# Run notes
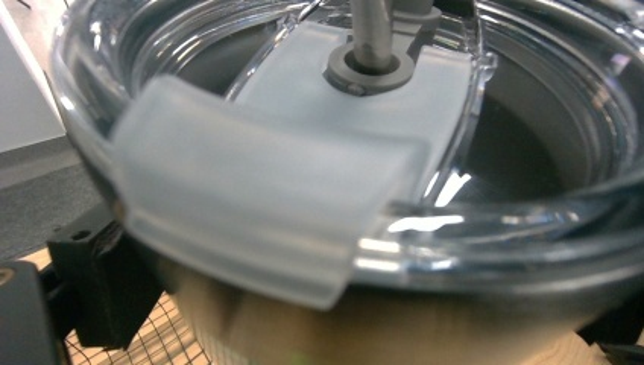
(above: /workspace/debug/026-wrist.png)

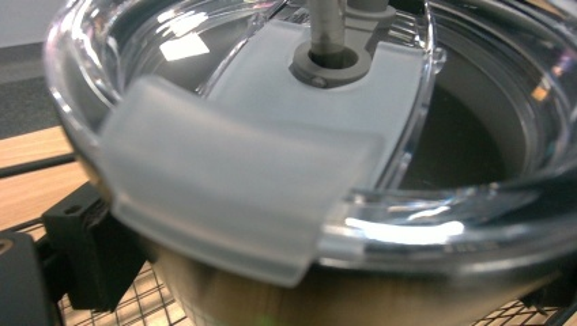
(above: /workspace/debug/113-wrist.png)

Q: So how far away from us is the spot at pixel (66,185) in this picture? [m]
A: roughly 0.243 m
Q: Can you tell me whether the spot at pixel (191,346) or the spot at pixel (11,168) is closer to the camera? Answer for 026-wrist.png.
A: the spot at pixel (191,346)
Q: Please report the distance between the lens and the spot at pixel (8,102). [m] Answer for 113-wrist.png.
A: roughly 1.129 m
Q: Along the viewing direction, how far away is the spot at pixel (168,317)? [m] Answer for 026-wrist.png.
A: roughly 0.314 m
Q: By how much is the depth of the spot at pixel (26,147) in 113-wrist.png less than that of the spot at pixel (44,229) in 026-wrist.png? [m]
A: 0.901 m
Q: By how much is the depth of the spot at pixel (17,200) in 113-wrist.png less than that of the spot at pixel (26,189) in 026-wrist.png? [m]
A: 1.075 m
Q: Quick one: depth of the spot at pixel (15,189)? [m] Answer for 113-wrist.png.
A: roughly 0.237 m
